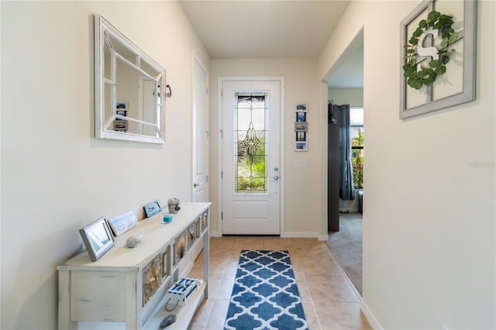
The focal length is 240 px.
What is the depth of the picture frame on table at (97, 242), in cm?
101.7
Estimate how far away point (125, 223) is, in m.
1.318
